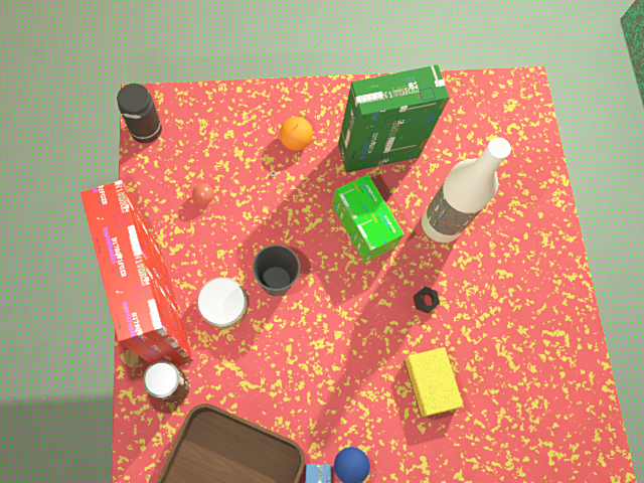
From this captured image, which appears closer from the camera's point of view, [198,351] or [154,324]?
[154,324]

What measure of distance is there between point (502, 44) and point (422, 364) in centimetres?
164.2

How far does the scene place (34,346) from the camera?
6.023ft

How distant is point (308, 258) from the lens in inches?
43.67

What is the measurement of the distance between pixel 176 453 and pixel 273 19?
1.724 metres

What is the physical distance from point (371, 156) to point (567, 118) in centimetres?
136.4

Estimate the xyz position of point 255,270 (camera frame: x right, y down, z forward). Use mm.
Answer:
(-110, 47, 1013)

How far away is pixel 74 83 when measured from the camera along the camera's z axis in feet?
6.971

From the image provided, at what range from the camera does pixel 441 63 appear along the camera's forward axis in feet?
7.397

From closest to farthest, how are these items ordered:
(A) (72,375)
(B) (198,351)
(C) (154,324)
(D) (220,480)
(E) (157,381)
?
(C) (154,324) → (E) (157,381) → (D) (220,480) → (B) (198,351) → (A) (72,375)

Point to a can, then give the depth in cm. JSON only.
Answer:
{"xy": [221, 303], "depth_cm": 103.6}

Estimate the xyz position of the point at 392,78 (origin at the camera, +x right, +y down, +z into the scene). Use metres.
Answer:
(0.111, -0.256, 0.987)

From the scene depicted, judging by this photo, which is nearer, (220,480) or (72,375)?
(220,480)

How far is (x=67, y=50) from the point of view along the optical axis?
7.095 feet

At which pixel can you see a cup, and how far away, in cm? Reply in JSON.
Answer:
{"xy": [276, 269], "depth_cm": 109.4}

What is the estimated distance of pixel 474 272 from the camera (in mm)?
1125

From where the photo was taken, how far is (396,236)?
1053mm

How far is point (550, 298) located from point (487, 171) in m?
0.339

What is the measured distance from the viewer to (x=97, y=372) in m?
1.827

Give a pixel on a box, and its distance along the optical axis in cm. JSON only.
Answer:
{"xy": [390, 117], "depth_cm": 99.5}
